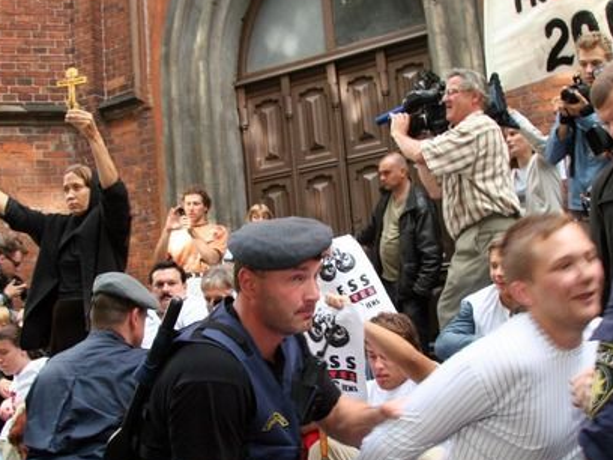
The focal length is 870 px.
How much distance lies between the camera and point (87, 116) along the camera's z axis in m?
5.66

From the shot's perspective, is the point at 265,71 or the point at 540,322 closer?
the point at 540,322

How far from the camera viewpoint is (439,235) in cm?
679

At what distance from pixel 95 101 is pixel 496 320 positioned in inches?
290

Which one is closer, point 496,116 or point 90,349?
point 90,349

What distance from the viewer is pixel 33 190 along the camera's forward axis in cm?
1084

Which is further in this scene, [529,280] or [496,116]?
[496,116]

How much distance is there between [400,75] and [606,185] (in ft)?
19.2

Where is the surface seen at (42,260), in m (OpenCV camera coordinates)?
(-1.86, 0.22, 6.22)

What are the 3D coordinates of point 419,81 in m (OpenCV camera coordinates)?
(0.82, -1.06, 6.24)

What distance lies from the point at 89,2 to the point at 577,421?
9.69 meters

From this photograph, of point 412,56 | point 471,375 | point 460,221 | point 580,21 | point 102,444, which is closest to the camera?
point 471,375

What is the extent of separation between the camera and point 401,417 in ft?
8.38

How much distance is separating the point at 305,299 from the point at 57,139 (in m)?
9.04

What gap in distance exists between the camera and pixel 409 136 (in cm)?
613

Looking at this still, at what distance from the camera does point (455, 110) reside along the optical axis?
5.59 m

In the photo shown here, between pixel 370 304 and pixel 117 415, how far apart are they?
193 cm

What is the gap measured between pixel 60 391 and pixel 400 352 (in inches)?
60.9

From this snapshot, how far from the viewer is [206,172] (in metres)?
10.4

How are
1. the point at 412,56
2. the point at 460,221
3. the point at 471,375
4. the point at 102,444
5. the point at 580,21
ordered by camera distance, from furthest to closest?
the point at 412,56 > the point at 580,21 > the point at 460,221 > the point at 102,444 > the point at 471,375

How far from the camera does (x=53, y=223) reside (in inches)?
247

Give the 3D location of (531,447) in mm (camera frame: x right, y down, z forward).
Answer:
(664, 642, 2556)

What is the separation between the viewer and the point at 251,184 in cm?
1072
